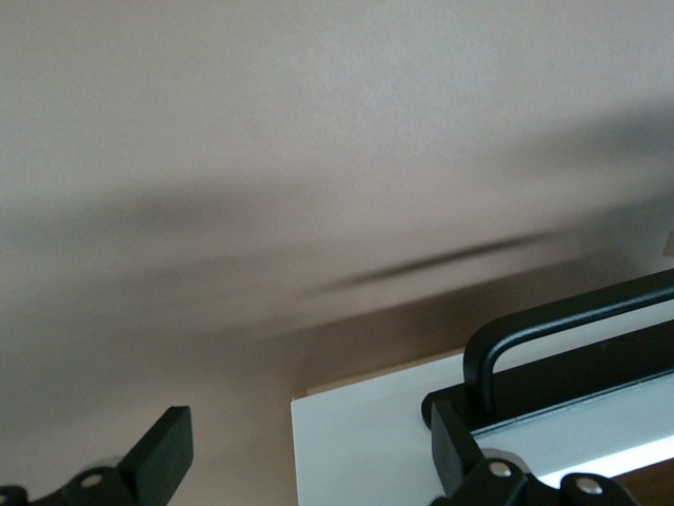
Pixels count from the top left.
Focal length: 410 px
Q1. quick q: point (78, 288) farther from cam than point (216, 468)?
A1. no

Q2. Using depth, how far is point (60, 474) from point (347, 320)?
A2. 245mm

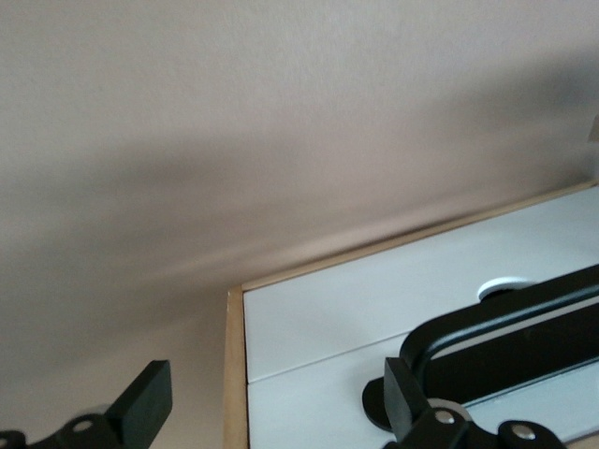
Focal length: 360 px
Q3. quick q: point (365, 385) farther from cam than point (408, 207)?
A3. no

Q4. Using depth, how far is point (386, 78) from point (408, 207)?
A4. 104mm

